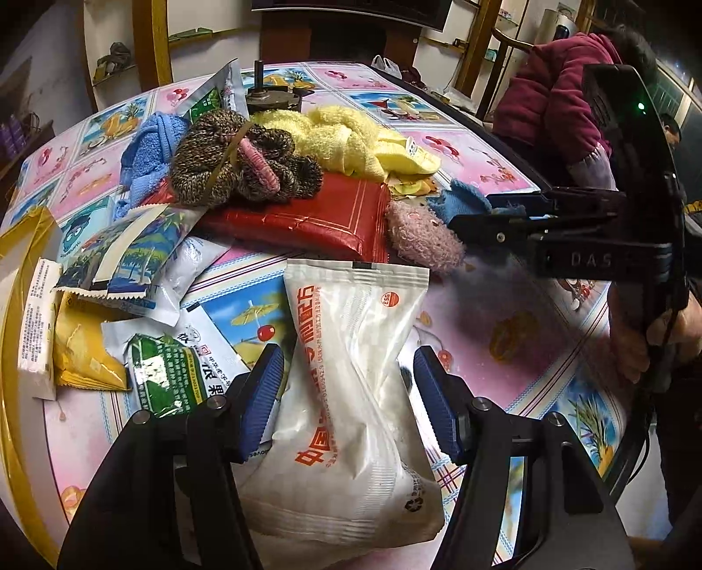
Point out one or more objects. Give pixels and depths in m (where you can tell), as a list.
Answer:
- white soft pouch (351,395): 0.094 m
- blue cloth (460,200): 0.157 m
- maroon jacket (565,101)

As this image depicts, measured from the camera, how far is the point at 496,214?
13.4 centimetres

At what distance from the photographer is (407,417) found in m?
0.106

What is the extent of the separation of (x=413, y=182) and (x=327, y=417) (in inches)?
7.68

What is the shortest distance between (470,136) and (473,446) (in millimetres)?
380

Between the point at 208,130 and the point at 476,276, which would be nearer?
the point at 208,130

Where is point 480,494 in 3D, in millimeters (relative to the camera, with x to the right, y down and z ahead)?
(29, 46, 41)

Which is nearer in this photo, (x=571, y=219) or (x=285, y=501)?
(x=285, y=501)

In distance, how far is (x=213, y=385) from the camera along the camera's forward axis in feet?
0.364

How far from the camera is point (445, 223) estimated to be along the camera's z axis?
0.503ft

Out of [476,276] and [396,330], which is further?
[476,276]

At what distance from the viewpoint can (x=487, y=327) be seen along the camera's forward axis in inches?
5.78

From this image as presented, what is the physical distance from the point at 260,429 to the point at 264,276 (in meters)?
0.088

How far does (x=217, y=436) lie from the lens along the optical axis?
2.38 inches

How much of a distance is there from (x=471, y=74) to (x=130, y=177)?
2424 millimetres

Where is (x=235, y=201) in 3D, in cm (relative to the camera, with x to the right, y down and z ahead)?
(-6.5, -4.9, 14.2)

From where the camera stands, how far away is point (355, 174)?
179mm

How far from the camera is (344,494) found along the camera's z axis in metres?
0.072
